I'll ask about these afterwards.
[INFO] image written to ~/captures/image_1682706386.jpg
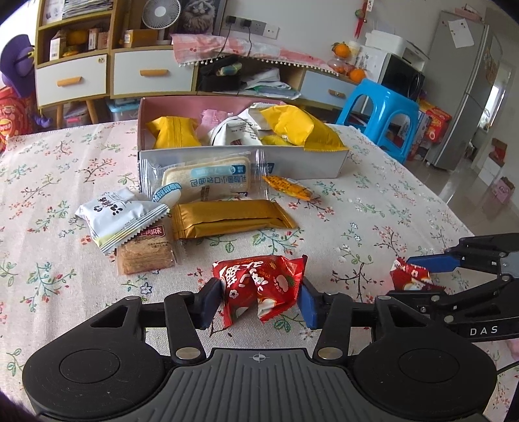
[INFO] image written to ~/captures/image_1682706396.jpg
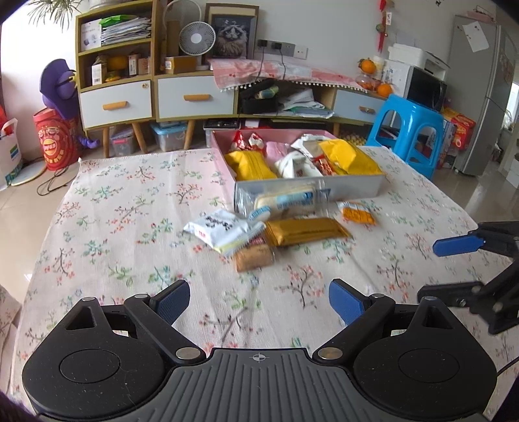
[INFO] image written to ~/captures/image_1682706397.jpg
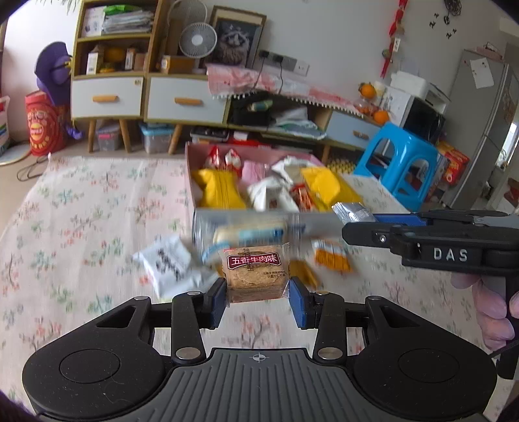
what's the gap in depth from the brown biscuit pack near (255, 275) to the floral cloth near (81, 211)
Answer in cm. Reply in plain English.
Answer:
Relative to the camera, the floral cloth near (81, 211) is deeper than the brown biscuit pack near (255, 275) by 12.1 centimeters.
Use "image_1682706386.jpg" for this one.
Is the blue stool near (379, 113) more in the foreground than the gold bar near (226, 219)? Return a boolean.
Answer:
False
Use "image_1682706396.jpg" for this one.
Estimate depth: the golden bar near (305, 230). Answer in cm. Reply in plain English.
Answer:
From where the picture was taken, the golden bar near (305, 230) is about 28.3 centimeters away.
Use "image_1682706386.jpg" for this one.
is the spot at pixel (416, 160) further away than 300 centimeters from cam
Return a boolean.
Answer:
False
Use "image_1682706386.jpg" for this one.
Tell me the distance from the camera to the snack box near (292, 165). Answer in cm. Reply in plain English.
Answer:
The snack box near (292, 165) sits 27.2 centimeters from the camera.
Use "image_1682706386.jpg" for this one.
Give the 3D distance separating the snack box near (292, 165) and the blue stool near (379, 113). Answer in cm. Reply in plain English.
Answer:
The snack box near (292, 165) and the blue stool near (379, 113) are 96.5 centimeters apart.
